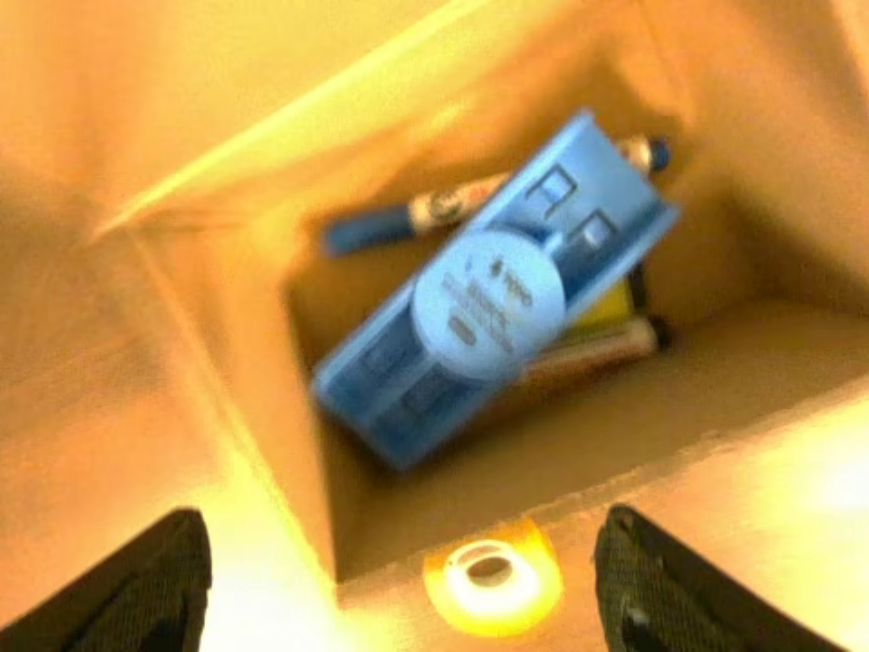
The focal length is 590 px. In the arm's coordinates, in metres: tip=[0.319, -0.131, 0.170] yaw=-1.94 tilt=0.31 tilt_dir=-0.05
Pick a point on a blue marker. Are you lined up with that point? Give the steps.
Blue marker: at (437, 209)
Going straight down, the gripper lands at: (441, 363)
Error right in the picture ≈ -0.005 m
Error up in the picture ≈ 0.058 m
Picture right, in the arm's axes = (cos(yaw), sin(yaw)) = (cos(-1.94), sin(-1.94)) = (-0.361, -0.933)
Picture up, in the arm's axes = (-sin(yaw), cos(yaw)) = (0.933, -0.361)
Move = error right × picture right + error up × picture up = -0.005 × (-0.361, -0.933) + 0.058 × (0.933, -0.361) = (0.056, -0.016) m
New position = tip + move = (0.319, -0.131) + (0.056, -0.016) = (0.375, -0.147) m
Distance to move = √(0.056² + (-0.016)²) = 0.058 m
Lined up (within 0.02 m)? 0.058 ≥ 0.02, so no
